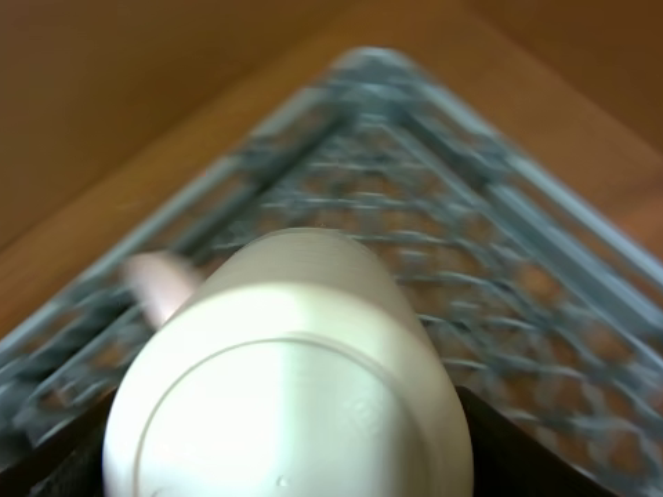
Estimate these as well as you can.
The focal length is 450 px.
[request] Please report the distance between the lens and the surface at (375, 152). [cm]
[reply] About 46.9 cm from the camera.
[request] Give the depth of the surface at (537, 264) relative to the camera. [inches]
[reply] That's 16.8 in.
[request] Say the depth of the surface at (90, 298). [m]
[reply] Somewhere near 0.369 m.
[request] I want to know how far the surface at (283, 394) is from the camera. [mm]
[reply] Maybe 60 mm.
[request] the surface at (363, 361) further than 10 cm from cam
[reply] No.
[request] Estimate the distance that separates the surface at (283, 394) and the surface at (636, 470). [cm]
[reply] ~42.1 cm
